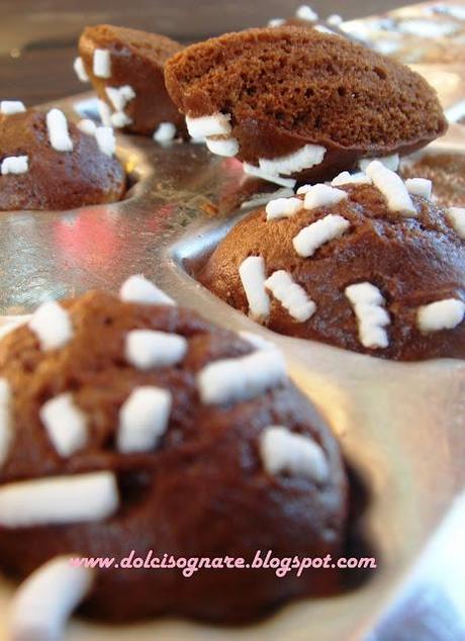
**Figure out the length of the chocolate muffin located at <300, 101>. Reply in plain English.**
The true length of the chocolate muffin located at <300, 101>, not its pixel size, is 50 millimetres.

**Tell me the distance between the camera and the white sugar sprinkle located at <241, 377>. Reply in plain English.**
As far as I can tell, the white sugar sprinkle located at <241, 377> is 114 millimetres from the camera.

